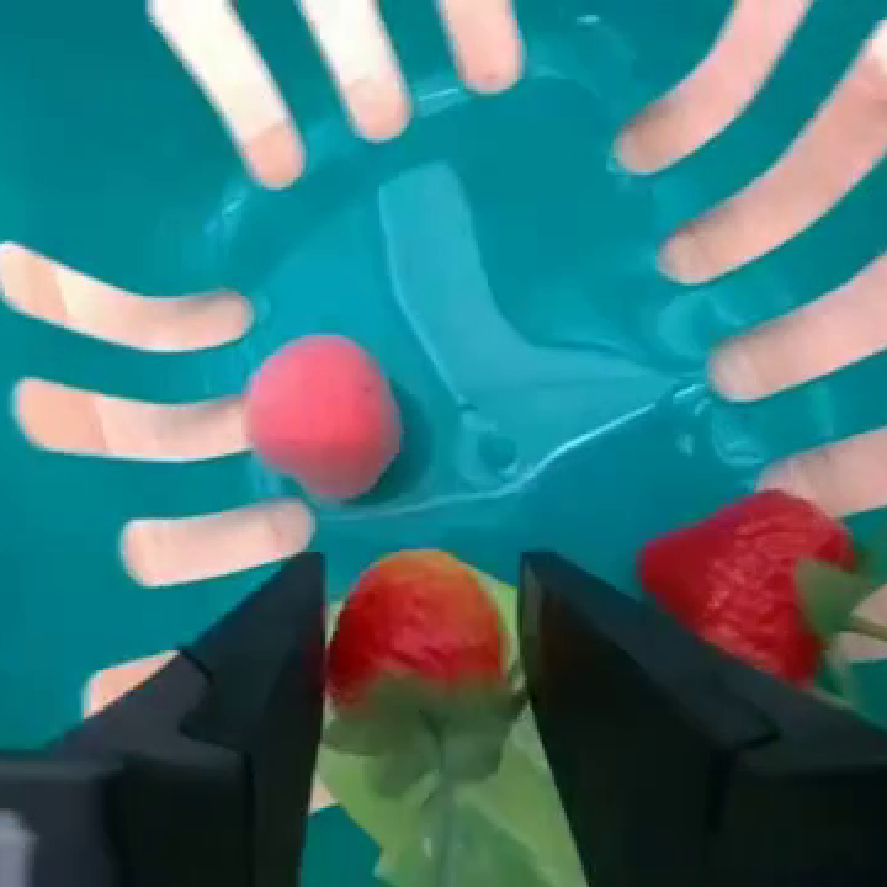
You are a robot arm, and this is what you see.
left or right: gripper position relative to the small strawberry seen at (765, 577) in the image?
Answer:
left
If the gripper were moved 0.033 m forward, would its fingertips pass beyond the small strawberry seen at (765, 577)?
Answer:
yes
